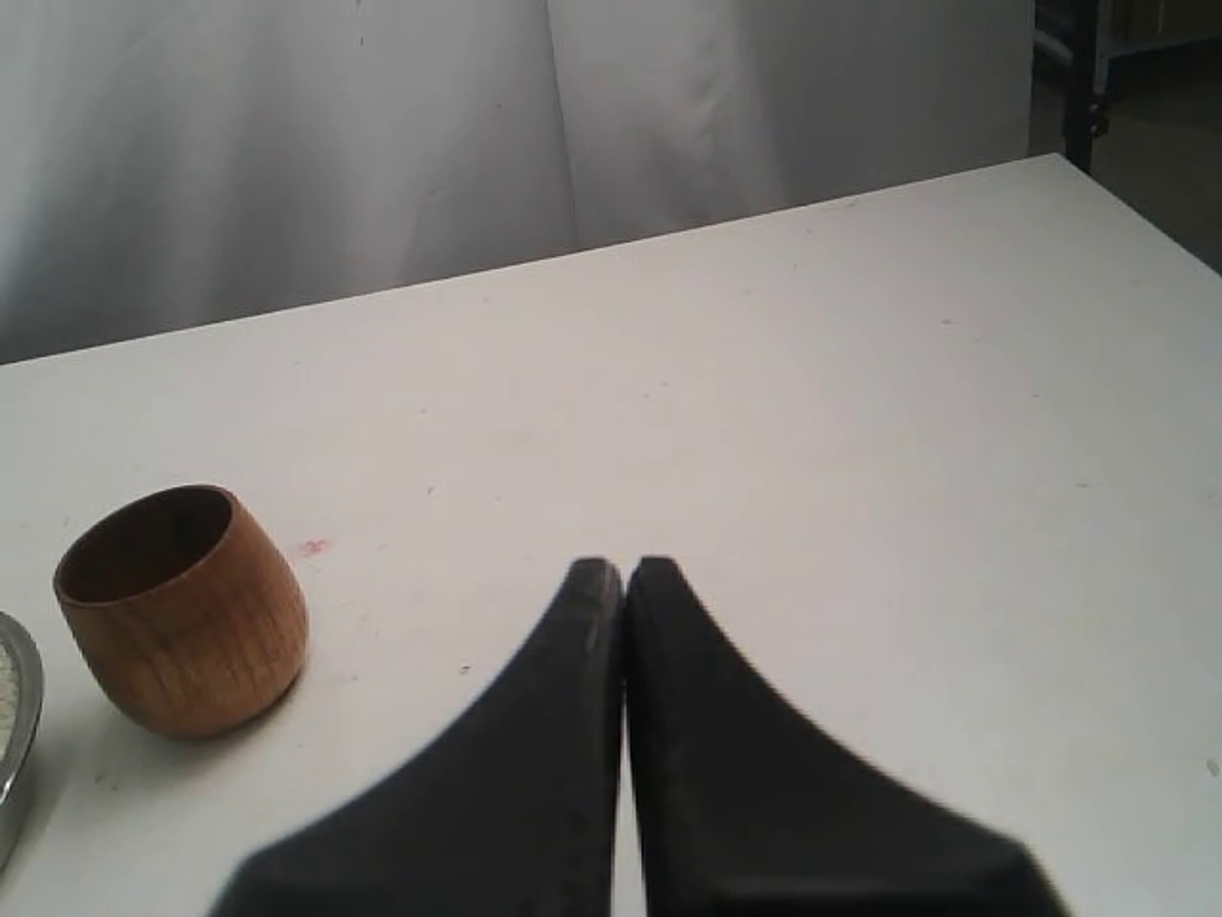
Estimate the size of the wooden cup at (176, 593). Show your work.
Physical size ≈ 9.4 cm
Edges: (128, 506), (248, 722)
Size in the image = √((248 - 128)² + (722 - 506)²) = 247 px
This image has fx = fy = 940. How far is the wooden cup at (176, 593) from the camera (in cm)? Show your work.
Distance from the camera = focal length · physical size / size in the image = 940 · 9.4 / 247 = 35.8 cm
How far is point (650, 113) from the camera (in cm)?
79.1
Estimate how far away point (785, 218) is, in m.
0.67
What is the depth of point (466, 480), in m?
0.48
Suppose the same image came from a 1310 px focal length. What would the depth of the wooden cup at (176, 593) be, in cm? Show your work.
Distance from the camera = focal length · physical size / size in the image = 1310 · 9.4 / 247 = 49.9 cm
